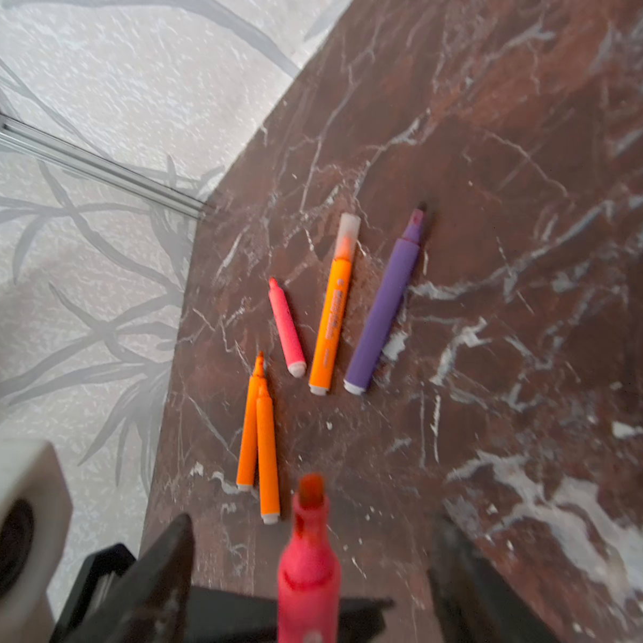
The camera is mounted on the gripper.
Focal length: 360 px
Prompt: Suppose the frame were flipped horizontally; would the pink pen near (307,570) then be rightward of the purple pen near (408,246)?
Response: Yes

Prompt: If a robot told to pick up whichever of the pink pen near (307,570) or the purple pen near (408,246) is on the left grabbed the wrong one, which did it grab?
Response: The purple pen

